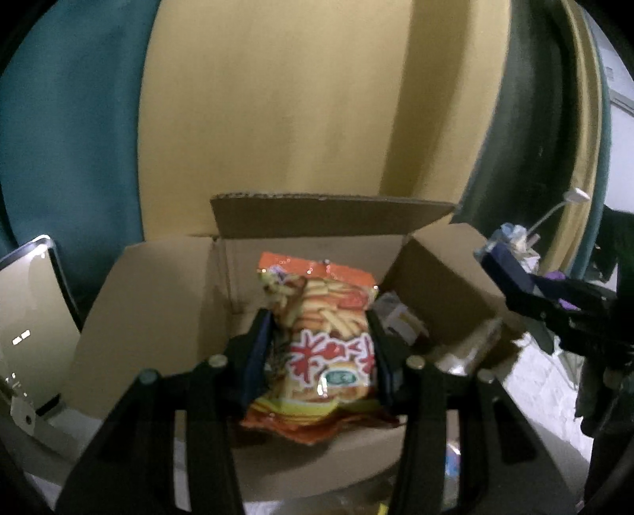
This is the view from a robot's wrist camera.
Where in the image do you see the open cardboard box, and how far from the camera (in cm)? x=158, y=317, 15cm
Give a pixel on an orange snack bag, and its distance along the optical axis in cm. x=323, y=344, 9cm
